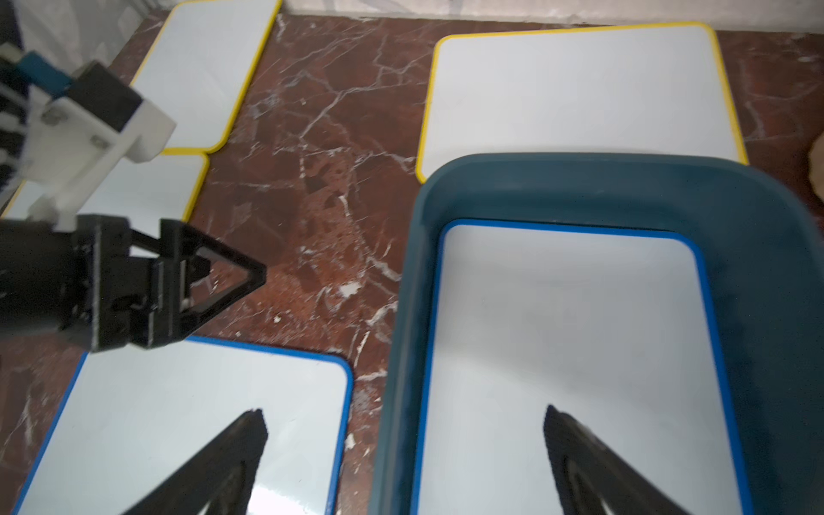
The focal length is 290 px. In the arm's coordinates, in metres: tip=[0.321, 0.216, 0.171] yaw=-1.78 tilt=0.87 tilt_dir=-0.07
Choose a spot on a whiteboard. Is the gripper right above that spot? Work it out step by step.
Whiteboard: pixel (571, 333)
Going straight down, the gripper lands at: (435, 403)
Error right in the image ~ 0.108 m
Error up in the image ~ 0.048 m
Image right, in the arm's axes = (cos(yaw), sin(yaw)) = (cos(-1.78), sin(-1.78)) = (-0.208, -0.978)
Image up, in the arm's axes = (-sin(yaw), cos(yaw)) = (0.978, -0.208)
Move = error right * image right + error up * image up = 0.108 * (-0.208, -0.978) + 0.048 * (0.978, -0.208) = (0.024, -0.116) m
Target = tip + move = (0.321, 0.216) + (0.024, -0.116) = (0.345, 0.100) m
Distance to move = sqrt(0.024**2 + (-0.116)**2) = 0.118 m
Lined up (within 0.02 m)? 0.118 >= 0.02, so no
